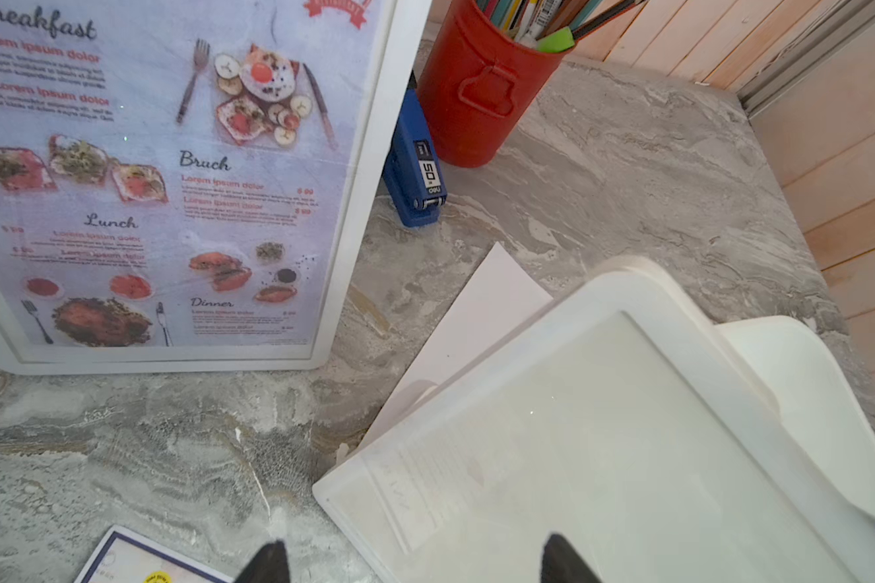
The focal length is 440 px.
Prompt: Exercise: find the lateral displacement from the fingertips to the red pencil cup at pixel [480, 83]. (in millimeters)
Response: right by 47 mm

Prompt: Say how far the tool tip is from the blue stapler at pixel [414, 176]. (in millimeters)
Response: 265 mm

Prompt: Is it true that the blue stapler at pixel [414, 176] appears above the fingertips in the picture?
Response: yes

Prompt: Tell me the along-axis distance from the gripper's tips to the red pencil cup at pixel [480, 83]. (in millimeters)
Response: 285 mm

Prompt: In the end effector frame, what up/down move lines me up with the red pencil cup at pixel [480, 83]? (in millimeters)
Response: up by 77 mm

